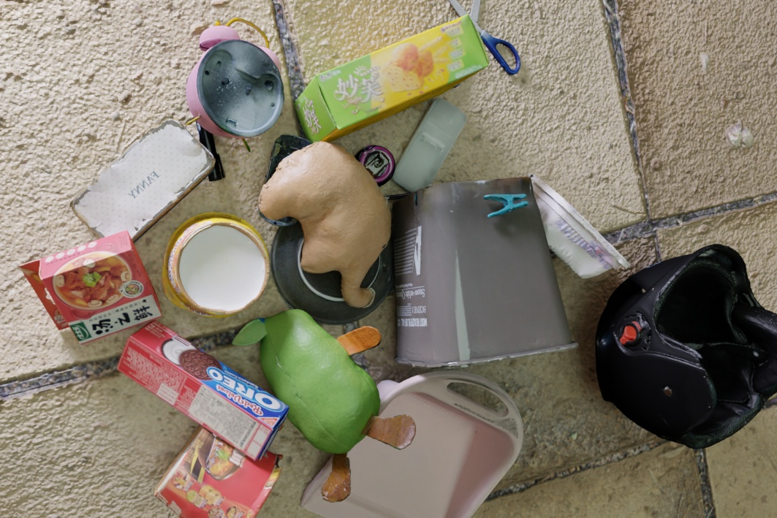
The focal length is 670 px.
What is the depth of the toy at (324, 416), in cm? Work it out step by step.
Opposite edges: (247, 323), (348, 496)
True size ≈ 24.9 cm
Apparent size = sqrt((348 - 247)^2 + (496 - 323)^2) = 200 px
Depth = focal length * true size / apparent size = 670 * 24.9 / 200 = 83.4 cm
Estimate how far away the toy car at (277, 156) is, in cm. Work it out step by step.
Opposite edges: (292, 135), (276, 226)
True size ≈ 12.0 cm
Apparent size = sqrt((292 - 276)^2 + (226 - 135)^2) = 92 px
Depth = focal length * true size / apparent size = 670 * 12.0 / 92 = 87.4 cm
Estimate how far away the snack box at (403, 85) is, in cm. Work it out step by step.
Opposite edges: (297, 117), (481, 40)
True size ≈ 25.0 cm
Apparent size = sqrt((481 - 297)^2 + (117 - 40)^2) = 199 px
Depth = focal length * true size / apparent size = 670 * 25.0 / 199 = 84.2 cm
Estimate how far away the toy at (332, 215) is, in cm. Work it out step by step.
Opposite edges: (277, 164), (375, 294)
True size ≈ 20.5 cm
Apparent size = sqrt((375 - 277)^2 + (294 - 164)^2) = 163 px
Depth = focal length * true size / apparent size = 670 * 20.5 / 163 = 84.3 cm
